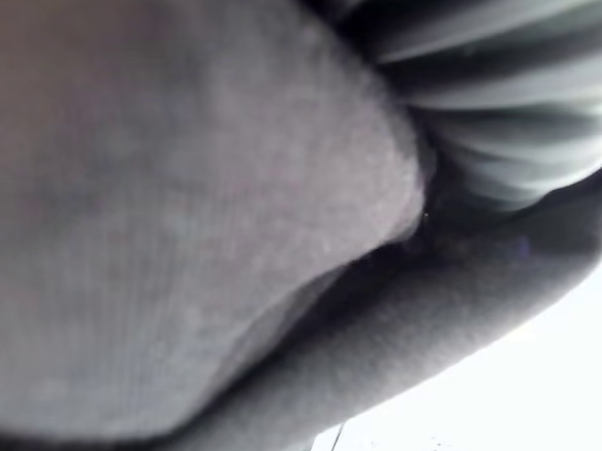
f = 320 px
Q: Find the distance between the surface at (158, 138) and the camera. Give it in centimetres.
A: 5.0
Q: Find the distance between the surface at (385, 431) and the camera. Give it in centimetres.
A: 38.1
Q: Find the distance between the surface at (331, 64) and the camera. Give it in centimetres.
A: 6.3
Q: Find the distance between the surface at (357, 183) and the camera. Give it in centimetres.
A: 6.8
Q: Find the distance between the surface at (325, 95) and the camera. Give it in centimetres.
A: 6.1
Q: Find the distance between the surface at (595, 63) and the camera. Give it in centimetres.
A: 4.8
